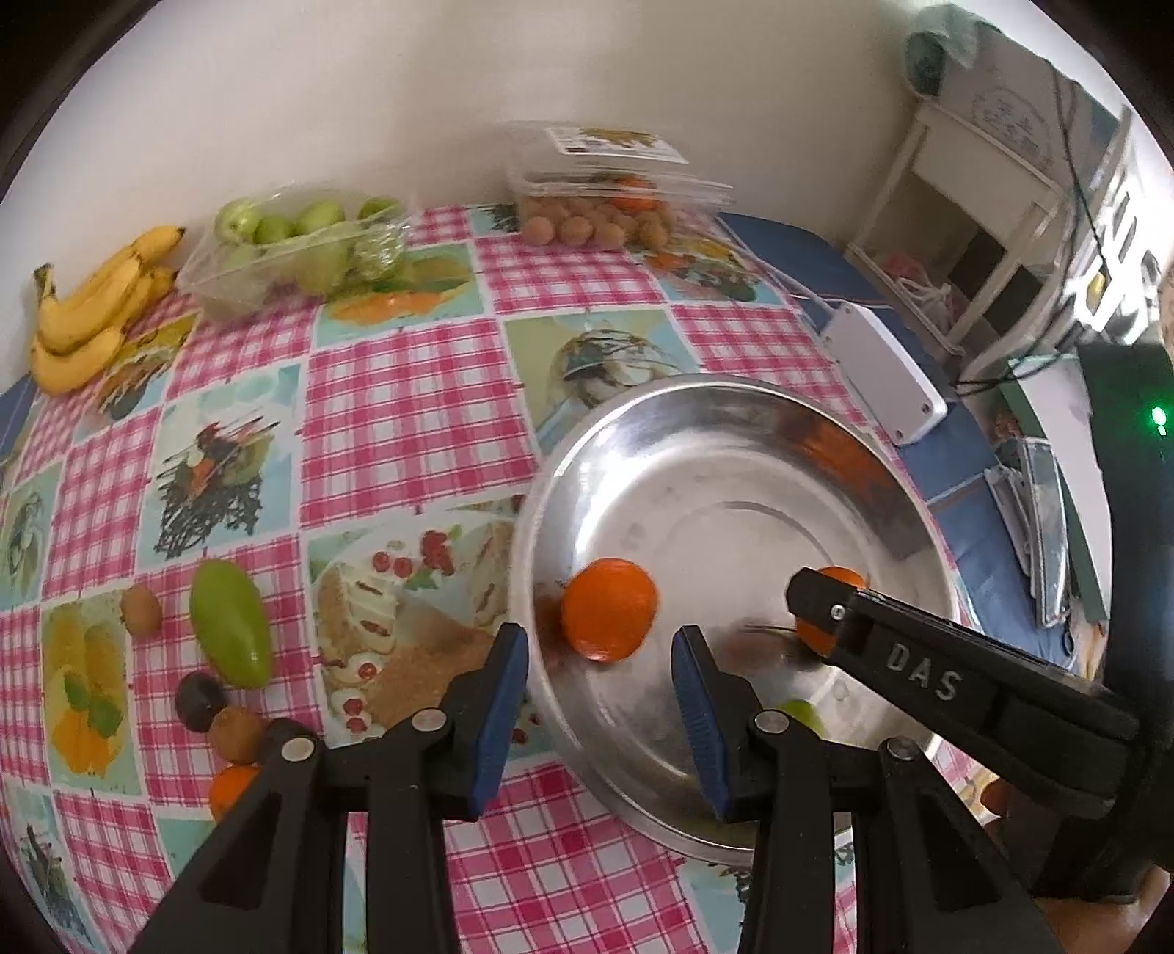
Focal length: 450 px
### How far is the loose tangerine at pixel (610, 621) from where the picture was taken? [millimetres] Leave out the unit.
155

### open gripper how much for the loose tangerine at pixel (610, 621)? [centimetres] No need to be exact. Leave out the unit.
3

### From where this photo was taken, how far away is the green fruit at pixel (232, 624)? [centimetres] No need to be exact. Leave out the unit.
13

